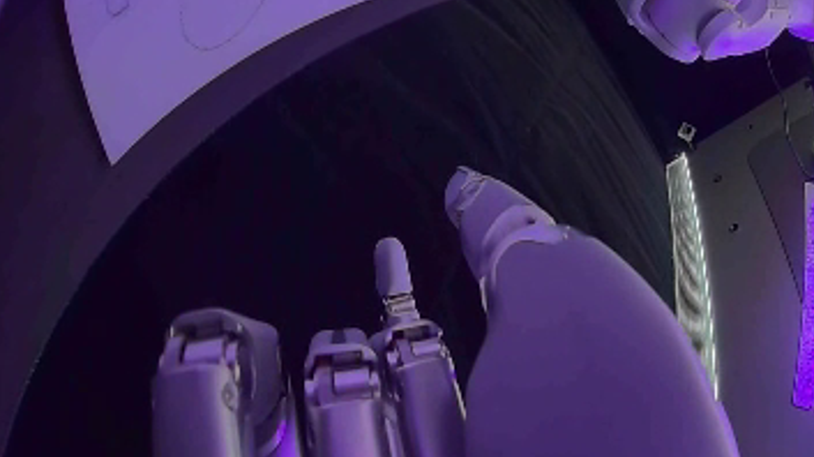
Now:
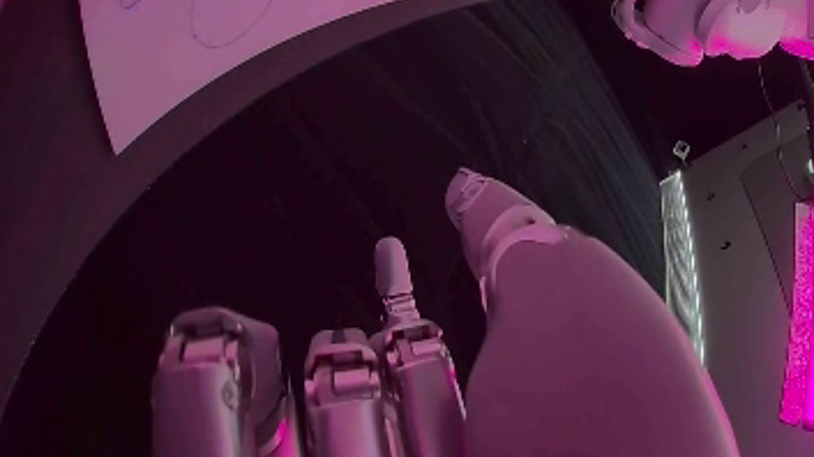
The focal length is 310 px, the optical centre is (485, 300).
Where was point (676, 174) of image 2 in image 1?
[682, 157]
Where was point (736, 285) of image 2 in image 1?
[745, 267]
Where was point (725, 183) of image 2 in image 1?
[731, 164]
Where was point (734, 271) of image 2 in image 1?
[742, 253]
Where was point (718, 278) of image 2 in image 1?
[726, 261]
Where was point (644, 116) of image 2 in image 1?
[648, 99]
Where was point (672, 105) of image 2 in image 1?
[675, 87]
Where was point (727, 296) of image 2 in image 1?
[736, 279]
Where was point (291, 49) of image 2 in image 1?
[287, 47]
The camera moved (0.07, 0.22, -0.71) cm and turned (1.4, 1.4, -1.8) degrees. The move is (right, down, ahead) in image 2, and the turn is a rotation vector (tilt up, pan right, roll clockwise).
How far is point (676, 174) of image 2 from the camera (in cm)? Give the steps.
Same point in image 1: (682, 157)
Lens distortion: too large to triangulate
Depth by eye ≈ 268.0 cm
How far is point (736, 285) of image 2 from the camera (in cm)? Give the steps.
Same point in image 1: (745, 267)
Lens distortion: too large to triangulate
Depth by eye ≈ 156.1 cm
